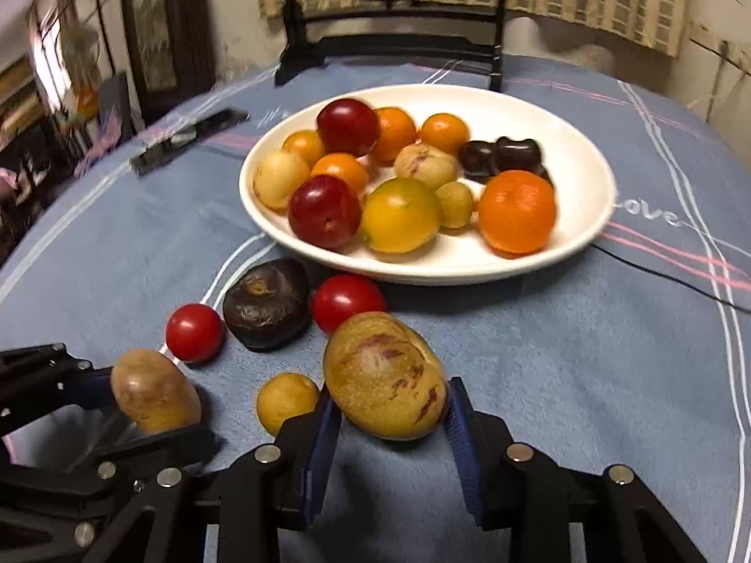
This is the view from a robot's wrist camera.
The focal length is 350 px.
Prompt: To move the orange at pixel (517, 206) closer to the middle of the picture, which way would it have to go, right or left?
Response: left

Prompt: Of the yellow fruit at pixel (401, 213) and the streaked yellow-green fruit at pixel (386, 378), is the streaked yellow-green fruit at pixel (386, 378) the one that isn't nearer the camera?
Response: no

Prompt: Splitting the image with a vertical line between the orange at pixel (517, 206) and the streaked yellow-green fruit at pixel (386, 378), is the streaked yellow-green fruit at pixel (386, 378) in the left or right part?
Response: left

